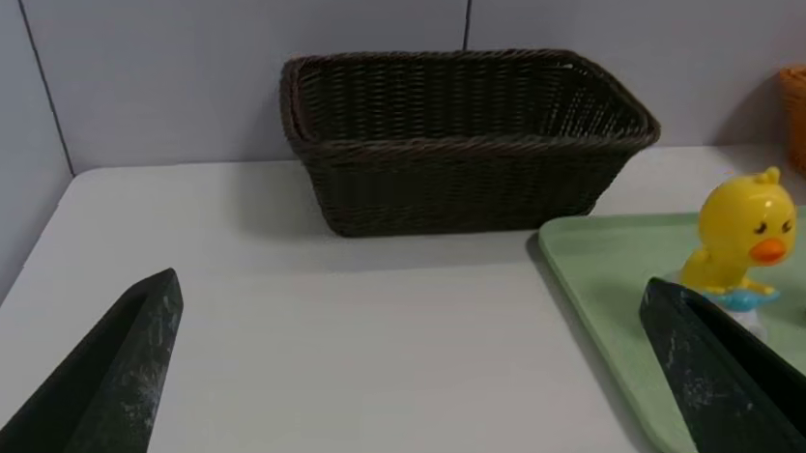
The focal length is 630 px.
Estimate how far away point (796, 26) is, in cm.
62.5
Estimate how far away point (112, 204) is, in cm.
58.8
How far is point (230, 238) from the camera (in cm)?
54.3
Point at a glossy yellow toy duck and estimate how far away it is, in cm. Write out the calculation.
Position in the image: (746, 219)
Edge pixels: (727, 292), (765, 170)
Span in pixels = √((765 - 727)² + (292 - 170)²) = 128 px
Real span ≈ 7.8 cm
Depth = focal length × real span / span in pixels = 630 × 7.8 / 128 = 38.4 cm
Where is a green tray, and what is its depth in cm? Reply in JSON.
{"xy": [609, 250], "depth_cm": 52.0}
